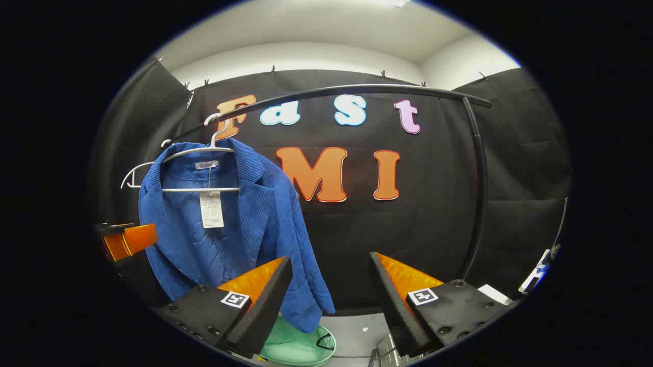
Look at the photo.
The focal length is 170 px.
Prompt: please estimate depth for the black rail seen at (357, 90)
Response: approx. 0.211 m

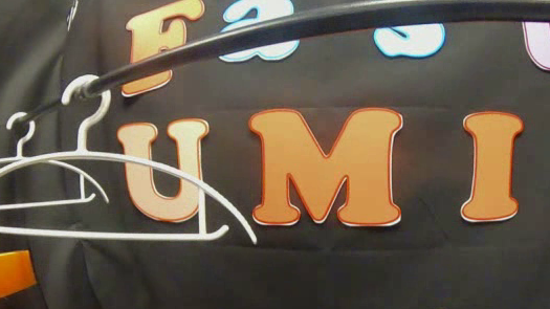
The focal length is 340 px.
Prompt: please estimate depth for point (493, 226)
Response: approx. 0.714 m

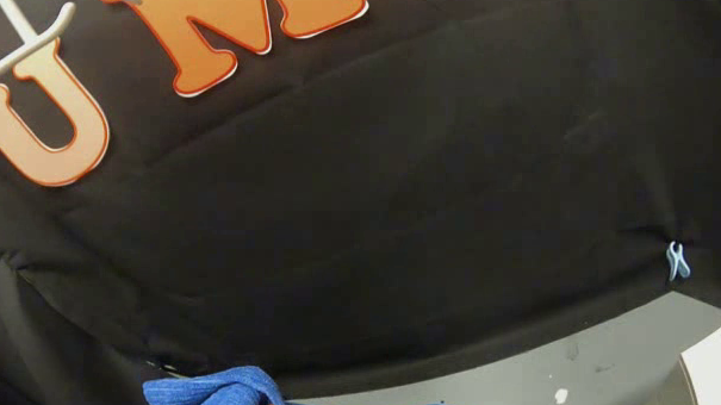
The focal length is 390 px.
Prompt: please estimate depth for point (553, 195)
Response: approx. 0.872 m

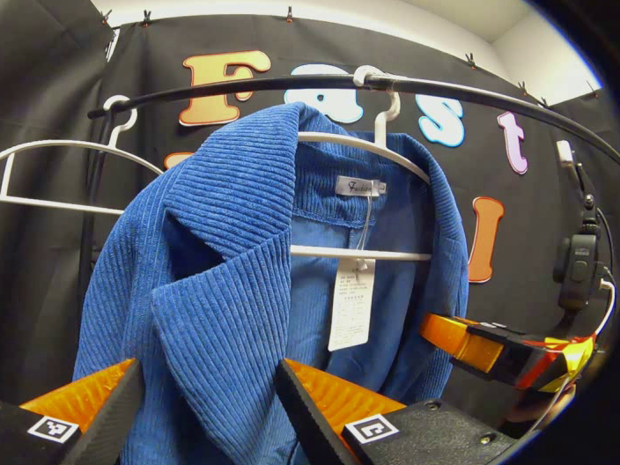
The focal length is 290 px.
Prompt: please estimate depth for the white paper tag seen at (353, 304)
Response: approx. 0.243 m

